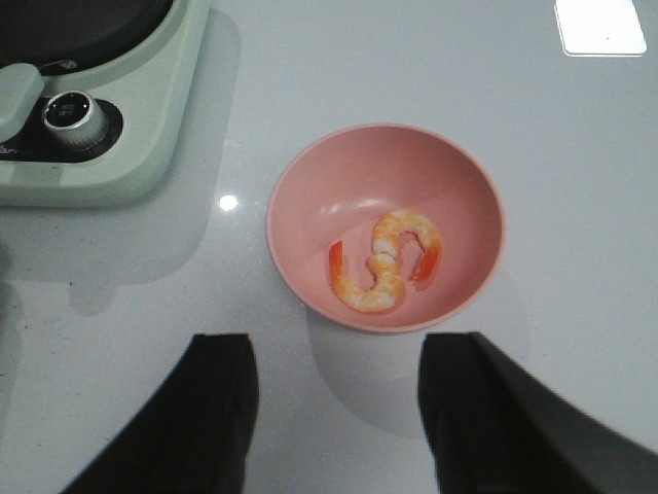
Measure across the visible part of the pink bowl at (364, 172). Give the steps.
True span ~ 12.9 cm
Opposite edges: (267, 228), (503, 228)
Apparent span = 503 - 267 = 236 px
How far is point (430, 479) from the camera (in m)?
0.271
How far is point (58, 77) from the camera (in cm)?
34.9
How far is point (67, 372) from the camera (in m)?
0.313
